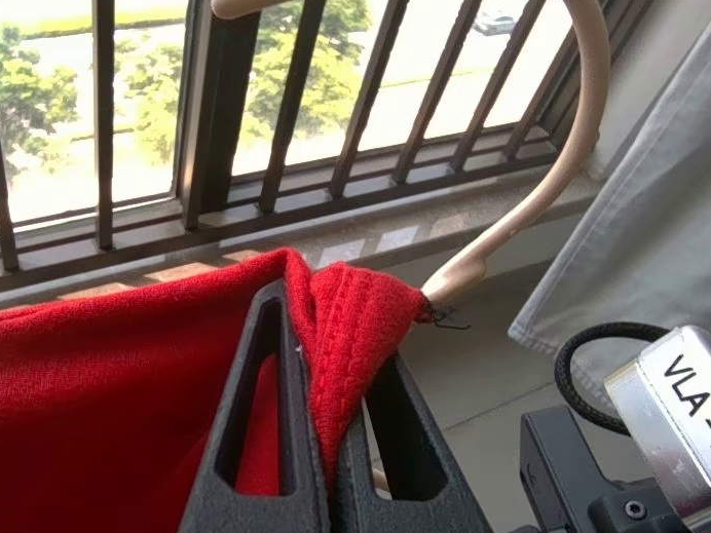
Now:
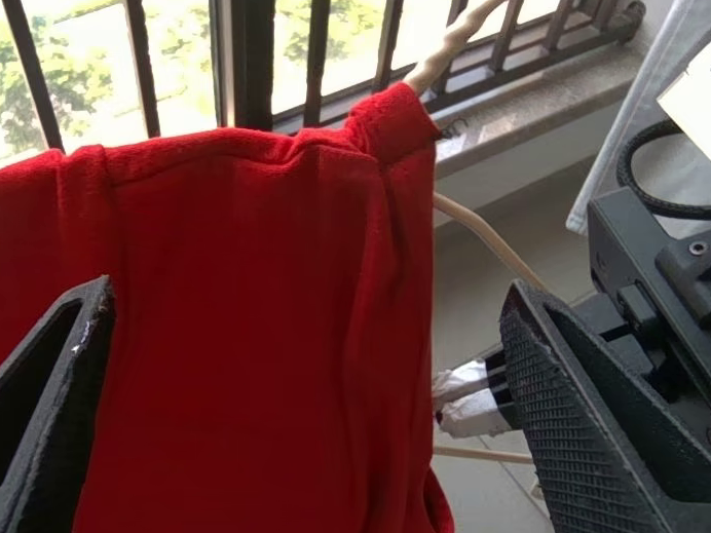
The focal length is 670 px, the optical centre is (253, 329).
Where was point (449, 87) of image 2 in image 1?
[410, 178]
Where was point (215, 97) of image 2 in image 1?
[175, 147]
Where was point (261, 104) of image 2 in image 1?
[222, 163]
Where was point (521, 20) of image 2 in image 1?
[486, 124]
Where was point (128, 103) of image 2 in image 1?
[86, 129]
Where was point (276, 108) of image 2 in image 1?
[237, 170]
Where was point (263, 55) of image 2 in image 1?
[232, 114]
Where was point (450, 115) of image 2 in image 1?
[405, 205]
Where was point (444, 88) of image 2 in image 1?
[405, 178]
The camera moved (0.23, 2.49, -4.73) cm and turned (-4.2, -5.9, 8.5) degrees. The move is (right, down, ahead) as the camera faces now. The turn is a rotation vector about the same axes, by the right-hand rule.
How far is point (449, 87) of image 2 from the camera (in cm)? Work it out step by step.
In image 1: (410, 178)
Lens distortion: small
With the camera's turn undone = (410, 178) rotated by (4.2, 5.9, -8.5) degrees = (459, 92)
Parallax in x = 459 - 449 = 10 px
Pixels from centre = 459 - 253 = 206 px
Depth = (focal length * move right - pixels from centre * move ahead) / parallax = (670 * 0.23 - 206 * (-4.73)) / 10 = (154.1 - (-974.38)) / 10 = 1128.48 / 10 = 112.8 cm
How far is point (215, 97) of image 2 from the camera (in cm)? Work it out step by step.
In image 1: (175, 147)
Lens distortion: small
With the camera's turn undone = (175, 147) rotated by (4.2, 5.9, -8.5) degrees = (213, 104)
Parallax in y = 104 - 97 = 7 px, too small to triangulate
Estimated depth: about 99.7 cm
